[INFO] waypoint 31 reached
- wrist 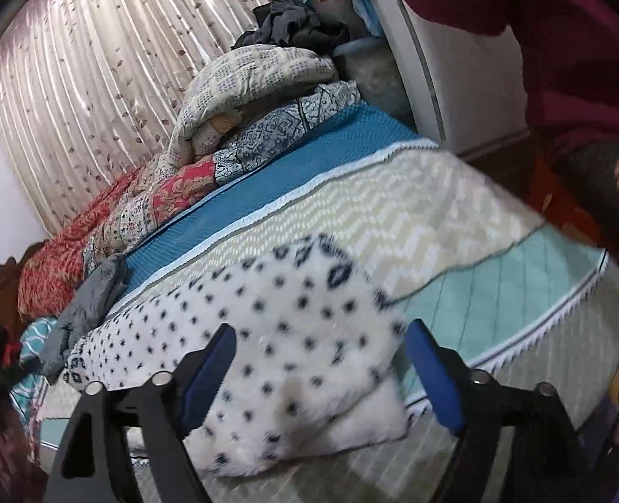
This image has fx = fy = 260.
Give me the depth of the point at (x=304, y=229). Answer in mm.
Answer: Roughly 355 mm
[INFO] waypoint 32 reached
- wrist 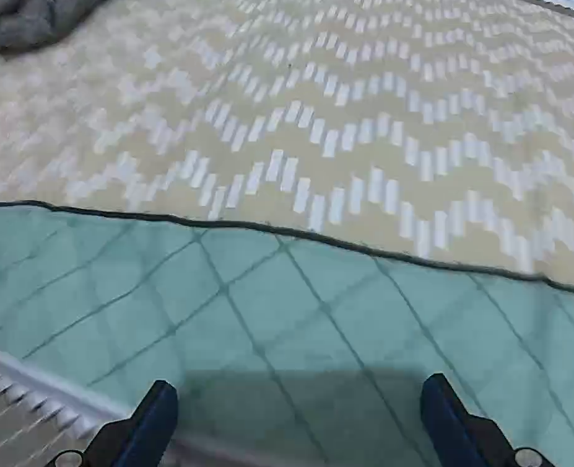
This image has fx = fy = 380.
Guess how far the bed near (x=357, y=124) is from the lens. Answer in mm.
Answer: Roughly 166 mm
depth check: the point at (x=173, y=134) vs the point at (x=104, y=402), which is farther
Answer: The point at (x=173, y=134)
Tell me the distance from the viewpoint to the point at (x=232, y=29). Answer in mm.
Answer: Roughly 228 mm
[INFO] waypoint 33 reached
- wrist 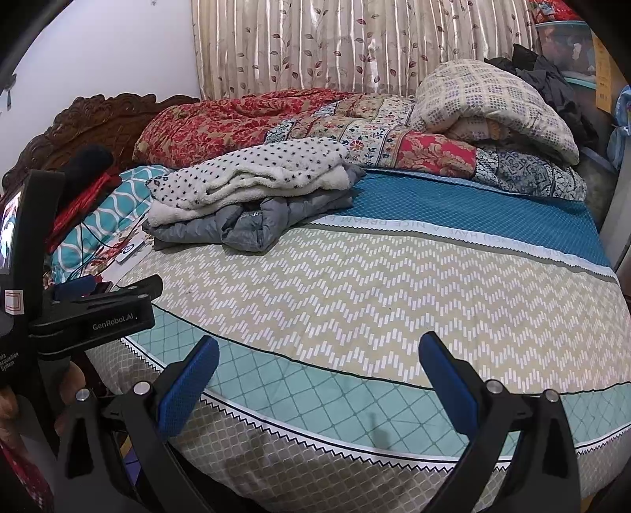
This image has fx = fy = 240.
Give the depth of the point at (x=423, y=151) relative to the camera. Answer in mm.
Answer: Roughly 580 mm
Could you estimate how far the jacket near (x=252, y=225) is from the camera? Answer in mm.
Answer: Roughly 455 mm
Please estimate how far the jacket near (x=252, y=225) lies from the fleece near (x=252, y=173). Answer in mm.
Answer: Roughly 107 mm
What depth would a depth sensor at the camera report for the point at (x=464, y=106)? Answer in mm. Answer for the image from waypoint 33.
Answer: Roughly 481 mm
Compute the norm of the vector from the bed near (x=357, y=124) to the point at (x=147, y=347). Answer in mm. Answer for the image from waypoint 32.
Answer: Roughly 127 mm
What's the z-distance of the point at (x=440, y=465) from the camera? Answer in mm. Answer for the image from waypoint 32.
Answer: Roughly 95 mm
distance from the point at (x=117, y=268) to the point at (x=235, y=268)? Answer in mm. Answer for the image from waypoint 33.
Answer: Roughly 372 mm
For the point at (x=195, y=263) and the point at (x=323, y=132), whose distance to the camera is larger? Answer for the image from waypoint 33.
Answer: The point at (x=323, y=132)
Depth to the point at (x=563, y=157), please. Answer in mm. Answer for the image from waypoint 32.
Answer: Roughly 148 mm
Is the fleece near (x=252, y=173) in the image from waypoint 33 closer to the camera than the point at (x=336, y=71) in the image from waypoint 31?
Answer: Yep
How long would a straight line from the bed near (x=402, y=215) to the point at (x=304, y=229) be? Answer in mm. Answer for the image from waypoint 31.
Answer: Roughly 135 mm
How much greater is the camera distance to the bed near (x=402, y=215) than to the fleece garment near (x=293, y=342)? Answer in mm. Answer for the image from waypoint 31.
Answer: Roughly 119 mm
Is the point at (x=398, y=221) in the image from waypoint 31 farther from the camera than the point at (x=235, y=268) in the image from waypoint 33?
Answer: Nope
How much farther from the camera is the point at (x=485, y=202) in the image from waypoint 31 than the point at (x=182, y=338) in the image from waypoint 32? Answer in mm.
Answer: 121 mm
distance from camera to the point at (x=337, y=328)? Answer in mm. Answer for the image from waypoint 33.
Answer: Roughly 300 mm
